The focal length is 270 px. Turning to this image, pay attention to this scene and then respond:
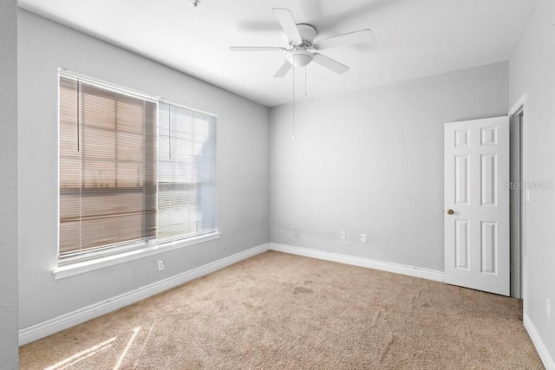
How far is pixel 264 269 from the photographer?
4.06 metres

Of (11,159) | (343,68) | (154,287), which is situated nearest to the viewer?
(11,159)

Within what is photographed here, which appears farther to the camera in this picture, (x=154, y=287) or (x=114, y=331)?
(x=154, y=287)

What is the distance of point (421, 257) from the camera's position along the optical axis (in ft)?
12.2

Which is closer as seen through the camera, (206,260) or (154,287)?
(154,287)

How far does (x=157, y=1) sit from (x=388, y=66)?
8.51 feet

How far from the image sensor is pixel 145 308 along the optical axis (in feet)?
9.31

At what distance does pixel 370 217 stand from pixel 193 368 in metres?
3.08

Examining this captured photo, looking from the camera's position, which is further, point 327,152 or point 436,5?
point 327,152

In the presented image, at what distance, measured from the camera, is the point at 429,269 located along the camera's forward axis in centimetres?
365

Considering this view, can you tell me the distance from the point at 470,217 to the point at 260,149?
3.29 m

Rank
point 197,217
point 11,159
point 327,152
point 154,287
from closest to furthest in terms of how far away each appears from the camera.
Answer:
point 11,159 < point 154,287 < point 197,217 < point 327,152

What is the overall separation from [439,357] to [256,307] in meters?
1.66

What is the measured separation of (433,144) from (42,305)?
4.57 m

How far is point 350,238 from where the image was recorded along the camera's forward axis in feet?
14.1

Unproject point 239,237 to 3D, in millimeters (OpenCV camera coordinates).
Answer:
(-626, 878, 4496)

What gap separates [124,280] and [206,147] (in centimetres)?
197

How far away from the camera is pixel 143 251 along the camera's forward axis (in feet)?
10.1

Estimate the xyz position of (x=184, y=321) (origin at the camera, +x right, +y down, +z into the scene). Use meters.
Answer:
(-0.88, 1.30, 2.56)

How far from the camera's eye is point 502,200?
3115 mm

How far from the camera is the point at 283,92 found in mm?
4285

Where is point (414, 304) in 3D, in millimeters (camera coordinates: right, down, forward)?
(1466, 1285, 2908)

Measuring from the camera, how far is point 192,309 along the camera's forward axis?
280cm
